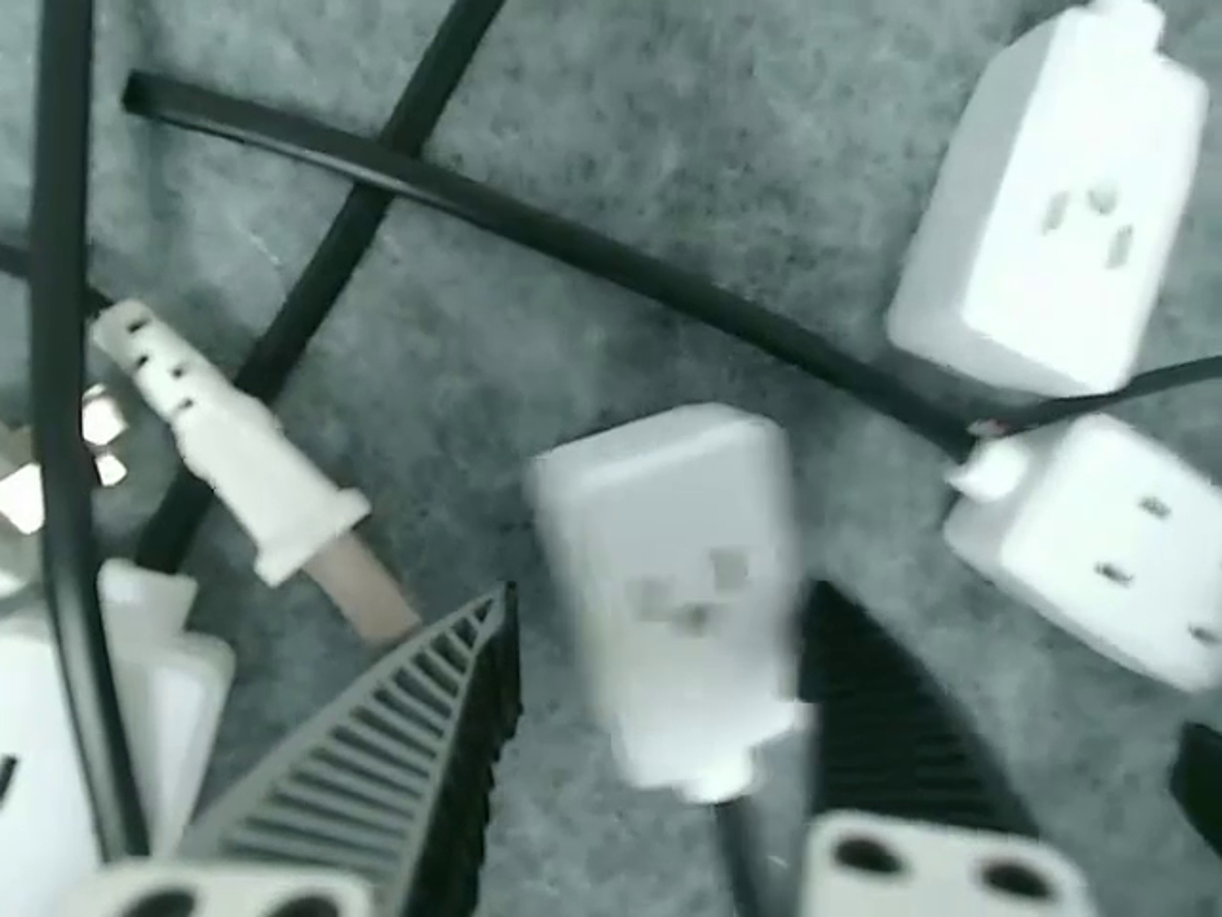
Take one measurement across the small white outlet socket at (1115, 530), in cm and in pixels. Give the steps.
Actual size ≈ 3.2 cm
Endpoints: (1057, 622), (1166, 451)
Apparent size = √((1166 - 1057)² + (622 - 451)²) = 203 px
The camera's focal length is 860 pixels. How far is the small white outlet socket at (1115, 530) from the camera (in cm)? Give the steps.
Depth = focal length · actual size / apparent size = 860 · 3.2 / 203 = 13.6 cm
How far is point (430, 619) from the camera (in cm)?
12.8
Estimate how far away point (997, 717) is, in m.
0.16
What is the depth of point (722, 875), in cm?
14.7
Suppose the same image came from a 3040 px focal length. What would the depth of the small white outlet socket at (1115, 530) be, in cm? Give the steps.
Depth = focal length · actual size / apparent size = 3040 · 3.2 / 203 = 47.9 cm
